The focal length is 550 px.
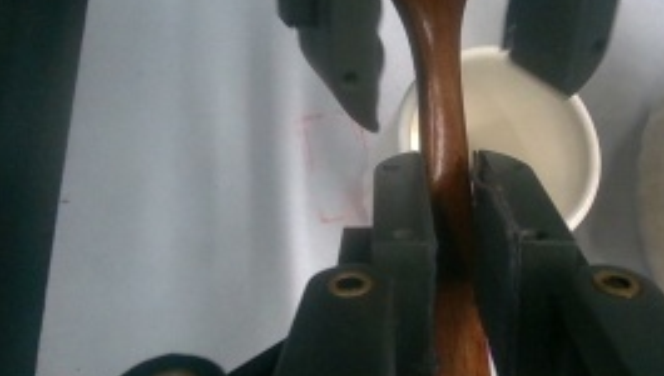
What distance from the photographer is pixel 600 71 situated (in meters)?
0.245

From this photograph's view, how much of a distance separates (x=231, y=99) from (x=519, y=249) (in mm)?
169

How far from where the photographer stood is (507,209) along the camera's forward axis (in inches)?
3.06

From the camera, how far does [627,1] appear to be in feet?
0.842

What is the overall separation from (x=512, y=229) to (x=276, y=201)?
0.146m

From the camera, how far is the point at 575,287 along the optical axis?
0.067 metres

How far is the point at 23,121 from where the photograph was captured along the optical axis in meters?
0.272

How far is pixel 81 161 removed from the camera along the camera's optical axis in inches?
8.21

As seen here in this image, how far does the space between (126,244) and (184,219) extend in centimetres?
2.1

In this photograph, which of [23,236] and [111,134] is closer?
[111,134]

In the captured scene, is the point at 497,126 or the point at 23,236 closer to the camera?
the point at 497,126

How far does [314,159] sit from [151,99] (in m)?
0.066

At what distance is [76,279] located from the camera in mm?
199

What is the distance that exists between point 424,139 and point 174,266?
13.3 cm

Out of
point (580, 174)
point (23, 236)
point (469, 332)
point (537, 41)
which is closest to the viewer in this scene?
point (469, 332)

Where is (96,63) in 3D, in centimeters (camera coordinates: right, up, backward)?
(-8.9, 4.8, -21.8)

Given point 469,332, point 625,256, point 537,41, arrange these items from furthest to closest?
point 625,256
point 537,41
point 469,332

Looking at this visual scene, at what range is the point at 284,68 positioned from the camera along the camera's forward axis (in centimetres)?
22.6

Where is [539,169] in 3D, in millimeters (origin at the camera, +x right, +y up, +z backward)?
(67, 6, -169)

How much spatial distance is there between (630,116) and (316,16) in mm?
210

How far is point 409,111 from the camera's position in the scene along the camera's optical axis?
0.152 meters

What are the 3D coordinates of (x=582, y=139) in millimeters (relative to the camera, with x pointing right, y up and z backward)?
(76, 15, -158)

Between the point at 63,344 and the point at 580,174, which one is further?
the point at 63,344
